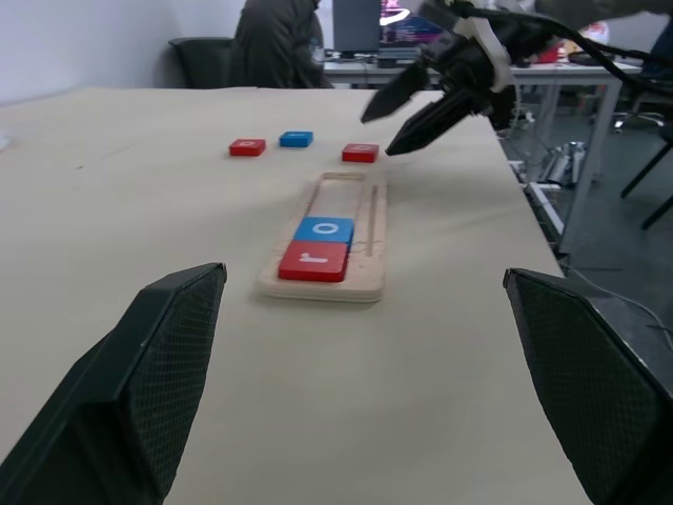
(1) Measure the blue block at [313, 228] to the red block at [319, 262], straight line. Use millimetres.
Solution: Around 37 mm, point to point.
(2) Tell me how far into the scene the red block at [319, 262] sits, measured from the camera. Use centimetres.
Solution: Maybe 21.9 cm.
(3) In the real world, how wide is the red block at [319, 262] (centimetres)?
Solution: About 3.4 cm across.
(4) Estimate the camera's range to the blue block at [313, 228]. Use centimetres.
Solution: Somewhere near 25.0 cm.
